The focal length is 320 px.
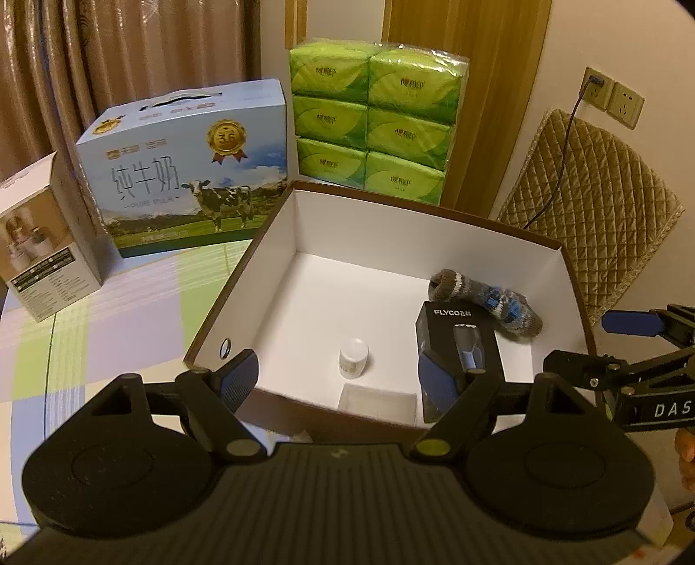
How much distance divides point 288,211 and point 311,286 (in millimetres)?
100

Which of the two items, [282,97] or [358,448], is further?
[282,97]

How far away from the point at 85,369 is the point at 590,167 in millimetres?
1019

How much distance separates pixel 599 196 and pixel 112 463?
2.848 feet

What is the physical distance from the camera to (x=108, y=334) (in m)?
0.337

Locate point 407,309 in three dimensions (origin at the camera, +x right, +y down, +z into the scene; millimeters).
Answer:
(84, 40, 399)

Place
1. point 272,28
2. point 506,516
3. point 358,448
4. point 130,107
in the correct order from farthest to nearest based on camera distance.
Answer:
1. point 272,28
2. point 130,107
3. point 358,448
4. point 506,516

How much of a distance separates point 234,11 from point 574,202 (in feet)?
4.141

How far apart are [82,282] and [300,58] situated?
1.517 feet

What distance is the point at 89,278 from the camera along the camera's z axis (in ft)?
1.177

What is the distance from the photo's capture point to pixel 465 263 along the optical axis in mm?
390

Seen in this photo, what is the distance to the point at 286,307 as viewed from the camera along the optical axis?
1.281 feet

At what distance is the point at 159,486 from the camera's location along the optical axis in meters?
0.044

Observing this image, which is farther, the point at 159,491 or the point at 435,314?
the point at 435,314

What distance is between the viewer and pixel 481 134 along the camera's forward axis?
708mm

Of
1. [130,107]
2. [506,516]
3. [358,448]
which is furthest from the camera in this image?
[130,107]

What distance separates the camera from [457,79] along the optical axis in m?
0.348

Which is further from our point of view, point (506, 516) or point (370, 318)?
point (370, 318)

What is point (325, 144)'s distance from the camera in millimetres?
520

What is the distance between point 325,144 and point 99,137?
0.360 meters

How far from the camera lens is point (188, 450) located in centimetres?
5.5

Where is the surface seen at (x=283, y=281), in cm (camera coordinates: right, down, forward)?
(-7.3, 0.4, 41.1)

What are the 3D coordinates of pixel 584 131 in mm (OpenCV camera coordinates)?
(580, -348, 548)
